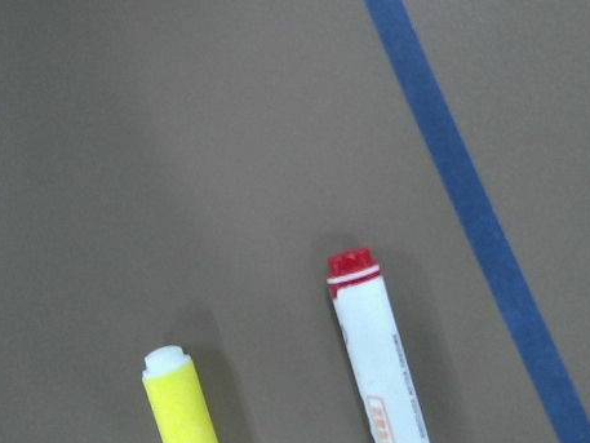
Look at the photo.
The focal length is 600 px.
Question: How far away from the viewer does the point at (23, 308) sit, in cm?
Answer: Roughly 19.7cm

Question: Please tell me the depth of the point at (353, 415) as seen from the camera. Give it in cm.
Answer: Roughly 18.1cm

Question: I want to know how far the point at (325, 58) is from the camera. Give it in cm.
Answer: Roughly 17.8cm

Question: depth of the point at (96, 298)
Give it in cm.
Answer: Roughly 19.3cm

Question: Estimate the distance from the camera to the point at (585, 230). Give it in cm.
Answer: Roughly 16.9cm

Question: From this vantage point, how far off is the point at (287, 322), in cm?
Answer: Roughly 18.3cm

